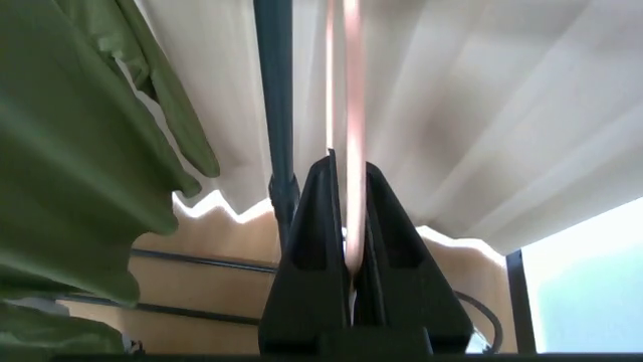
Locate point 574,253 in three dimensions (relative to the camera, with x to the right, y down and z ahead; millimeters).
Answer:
(691, 199, 875)

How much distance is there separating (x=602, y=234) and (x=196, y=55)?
0.999m

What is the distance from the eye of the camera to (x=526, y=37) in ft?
1.505

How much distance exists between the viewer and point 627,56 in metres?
0.482

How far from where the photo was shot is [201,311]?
98.1cm

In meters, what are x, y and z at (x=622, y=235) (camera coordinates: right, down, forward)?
(0.708, 0.130, 0.754)

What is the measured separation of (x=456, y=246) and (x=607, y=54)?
81.5 centimetres

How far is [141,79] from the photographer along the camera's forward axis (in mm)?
532

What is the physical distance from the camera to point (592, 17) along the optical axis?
431 mm

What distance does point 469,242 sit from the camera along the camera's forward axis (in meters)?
1.173

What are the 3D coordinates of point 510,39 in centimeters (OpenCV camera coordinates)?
(27.3, -19.9, 46.1)

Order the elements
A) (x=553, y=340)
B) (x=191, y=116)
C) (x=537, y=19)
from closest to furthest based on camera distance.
(x=537, y=19) → (x=191, y=116) → (x=553, y=340)

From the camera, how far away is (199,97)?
596mm

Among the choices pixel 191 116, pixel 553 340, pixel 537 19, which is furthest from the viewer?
pixel 553 340

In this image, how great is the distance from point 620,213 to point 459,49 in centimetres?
63.5

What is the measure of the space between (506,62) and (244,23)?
15.56 inches

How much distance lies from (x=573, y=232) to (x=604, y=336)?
0.256 metres

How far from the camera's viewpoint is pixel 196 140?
0.663 meters

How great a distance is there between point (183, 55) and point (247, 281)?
0.725 metres

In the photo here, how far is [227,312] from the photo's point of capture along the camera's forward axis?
98.4 cm

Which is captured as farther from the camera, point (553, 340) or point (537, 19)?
point (553, 340)

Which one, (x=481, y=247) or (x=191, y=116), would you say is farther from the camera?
(x=481, y=247)
